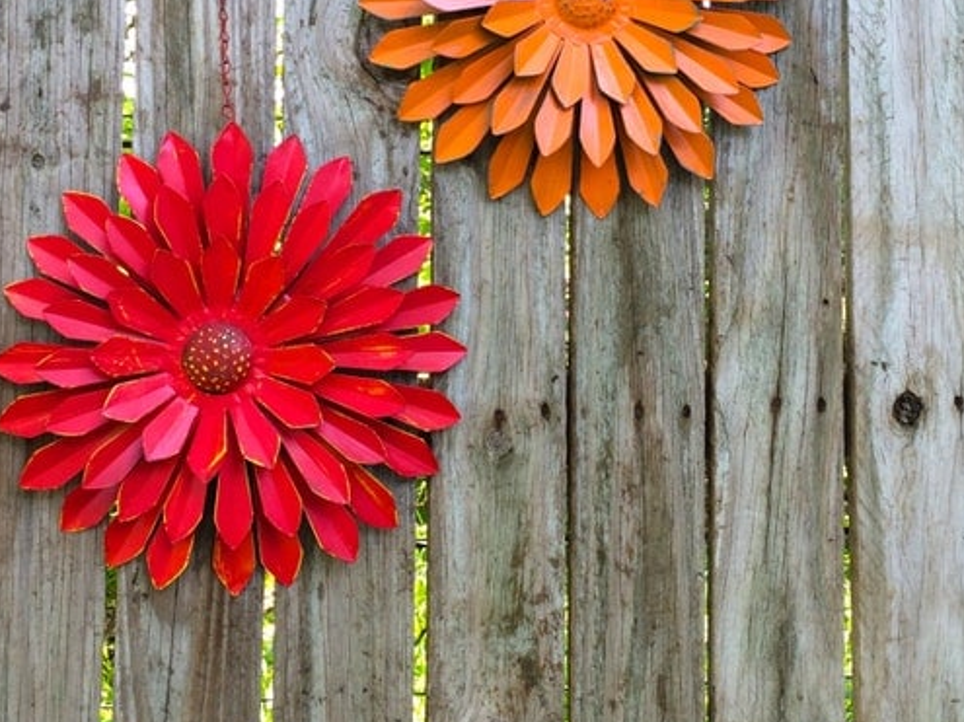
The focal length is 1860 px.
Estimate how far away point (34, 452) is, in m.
1.523
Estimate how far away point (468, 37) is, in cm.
153.7
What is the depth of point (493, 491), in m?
1.556
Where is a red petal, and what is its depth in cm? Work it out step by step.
Pixel: (232, 503)
Opposite edges: (232, 450), (234, 547)
Size in the image = √((234 − 232)² + (547 − 450)²) = 97 px
Real size ≈ 7.8 cm
Distance from the camera = focal length × real size ÷ size in the image = 1860 × 7.8 ÷ 97 = 149.6 cm
